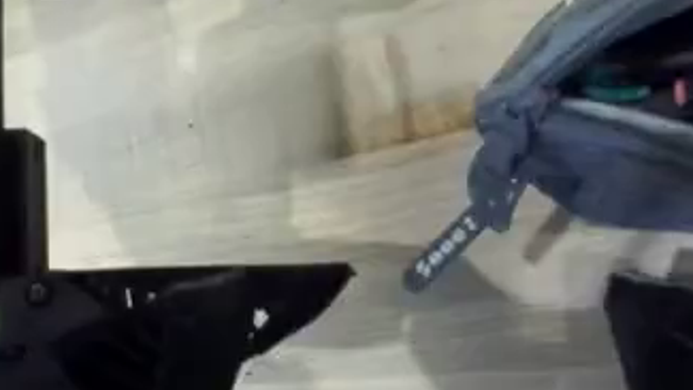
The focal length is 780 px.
At what distance from the camera does the spot at (323, 226) appear? Report lengths in cm. Number only.

33.1

How far apart are the spot at (546, 33) and the spot at (39, 233) in real space, point to point? Report lengths in cm. Number only.

16.9

From where this photo was taken, how far away is the spot at (687, 182)? Report lengths in cm. Number only.

19.3

In this image, which is closer: the spot at (39, 233) or the spot at (374, 239)?

spot at (39, 233)

Taking depth into account, what's the distance between the spot at (118, 188) and the spot at (374, 239)? Report lengths in cm. Number only.

15.1

